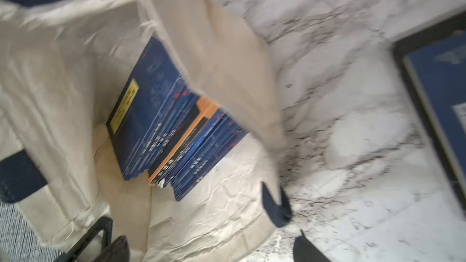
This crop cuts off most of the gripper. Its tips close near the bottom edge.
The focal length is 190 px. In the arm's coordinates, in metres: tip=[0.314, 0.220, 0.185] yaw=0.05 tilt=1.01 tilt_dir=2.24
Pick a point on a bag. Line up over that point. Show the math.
Bag: pixel (38, 65)
Spot straight below the gripper: (319, 226)
Gap right in the image: about -0.168 m
Gap up in the image: about 0.143 m
Image right, in the arm's axes = (cos(yaw), sin(yaw)) = (cos(0.05), sin(0.05)) = (0.999, 0.050)
Image up, in the arm's axes = (-sin(yaw), cos(yaw)) = (-0.050, 0.999)
Move = gap right * image right + gap up * image up = -0.168 * (0.999, 0.050) + 0.143 * (-0.050, 0.999) = (-0.175, 0.134) m
Goal = tip + move = (0.314, 0.220) + (-0.175, 0.134) = (0.139, 0.354) m
Distance to move = sqrt((-0.175)^2 + 0.134^2) = 0.220 m
Lined up to begin with (within 0.02 m)? 0.220 >= 0.02, so no
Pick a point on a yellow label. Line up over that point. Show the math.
Yellow label: pixel (133, 87)
Spot straight below the gripper: (319, 226)
Gap right in the image: about -0.216 m
Gap up in the image: about 0.191 m
Image right, in the arm's axes = (cos(yaw), sin(yaw)) = (cos(0.05), sin(0.05)) = (0.999, 0.050)
Image up, in the arm's axes = (-sin(yaw), cos(yaw)) = (-0.050, 0.999)
Move = gap right * image right + gap up * image up = -0.216 * (0.999, 0.050) + 0.191 * (-0.050, 0.999) = (-0.225, 0.180) m
Goal = tip + move = (0.314, 0.220) + (-0.225, 0.180) = (0.089, 0.400) m
Distance to move = sqrt((-0.225)^2 + 0.180^2) = 0.288 m
Lined up to begin with (within 0.02 m)? 0.288 >= 0.02, so no
